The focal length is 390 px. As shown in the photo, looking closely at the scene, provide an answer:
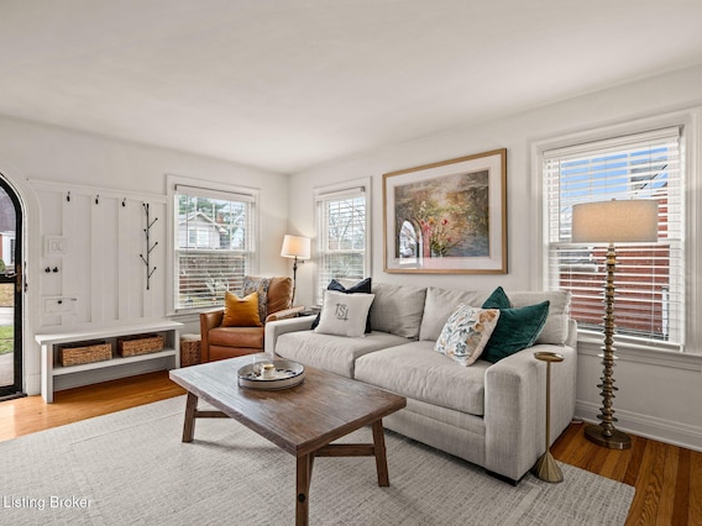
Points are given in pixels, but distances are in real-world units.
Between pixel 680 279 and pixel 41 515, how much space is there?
374 cm

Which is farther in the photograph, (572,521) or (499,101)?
(499,101)

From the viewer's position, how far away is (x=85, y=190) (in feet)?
12.0

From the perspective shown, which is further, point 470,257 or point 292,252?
point 292,252

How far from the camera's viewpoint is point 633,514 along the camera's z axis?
5.91 ft

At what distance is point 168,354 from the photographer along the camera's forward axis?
392 centimetres

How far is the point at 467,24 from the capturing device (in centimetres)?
201

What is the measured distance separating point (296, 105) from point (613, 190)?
243 centimetres

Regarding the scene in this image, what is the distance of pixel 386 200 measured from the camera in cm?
413

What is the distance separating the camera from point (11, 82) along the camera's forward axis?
2.65 metres

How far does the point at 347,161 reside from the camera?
4.57 meters

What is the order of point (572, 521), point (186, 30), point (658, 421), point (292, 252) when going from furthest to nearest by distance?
point (292, 252), point (658, 421), point (186, 30), point (572, 521)

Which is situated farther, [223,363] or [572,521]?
[223,363]

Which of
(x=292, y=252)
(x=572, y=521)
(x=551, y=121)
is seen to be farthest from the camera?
(x=292, y=252)

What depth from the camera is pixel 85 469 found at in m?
2.13

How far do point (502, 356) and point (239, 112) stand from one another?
8.98ft

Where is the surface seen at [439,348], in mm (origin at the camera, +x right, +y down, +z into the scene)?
(610, 593, 2682)

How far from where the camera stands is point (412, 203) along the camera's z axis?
12.8 feet

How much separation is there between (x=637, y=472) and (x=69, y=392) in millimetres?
4314

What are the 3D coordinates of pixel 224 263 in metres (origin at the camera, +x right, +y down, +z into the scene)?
(-1.56, 0.01, 4.77)

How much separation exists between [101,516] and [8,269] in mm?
2700

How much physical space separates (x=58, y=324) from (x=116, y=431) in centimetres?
154

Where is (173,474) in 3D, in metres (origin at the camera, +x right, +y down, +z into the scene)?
(-0.95, 1.14, 2.08)
